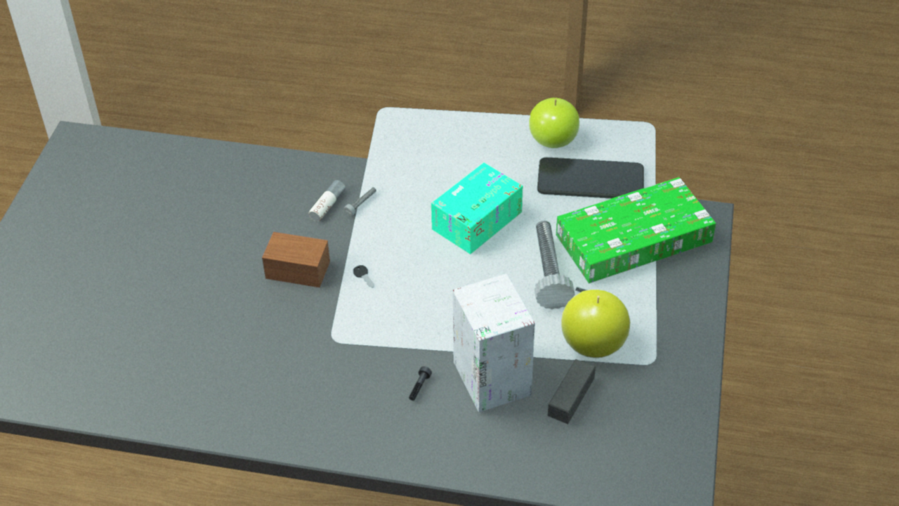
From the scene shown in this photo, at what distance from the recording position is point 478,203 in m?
1.707

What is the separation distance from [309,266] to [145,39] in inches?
81.98

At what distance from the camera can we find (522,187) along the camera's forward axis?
1732mm

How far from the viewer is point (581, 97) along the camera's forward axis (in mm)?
3372

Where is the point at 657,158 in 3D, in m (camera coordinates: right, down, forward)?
(0.496, -0.226, 3.214)

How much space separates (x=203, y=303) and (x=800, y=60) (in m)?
2.235

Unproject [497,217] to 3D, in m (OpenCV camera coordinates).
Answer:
(0.061, -0.045, 1.719)

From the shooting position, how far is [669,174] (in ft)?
10.418

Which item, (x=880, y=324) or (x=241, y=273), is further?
(x=880, y=324)

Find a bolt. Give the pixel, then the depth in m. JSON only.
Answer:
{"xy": [552, 281], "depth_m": 1.617}

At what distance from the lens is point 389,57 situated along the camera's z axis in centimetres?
348.8

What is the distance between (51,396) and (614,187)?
29.92 inches

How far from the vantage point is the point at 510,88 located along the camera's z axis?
11.146 feet

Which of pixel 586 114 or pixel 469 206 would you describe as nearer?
pixel 469 206

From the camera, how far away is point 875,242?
3017 mm

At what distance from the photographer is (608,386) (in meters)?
1.568

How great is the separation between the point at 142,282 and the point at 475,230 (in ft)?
1.386

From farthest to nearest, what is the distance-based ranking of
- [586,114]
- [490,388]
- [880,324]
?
1. [586,114]
2. [880,324]
3. [490,388]

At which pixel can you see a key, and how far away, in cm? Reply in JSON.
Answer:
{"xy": [363, 275], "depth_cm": 168.7}
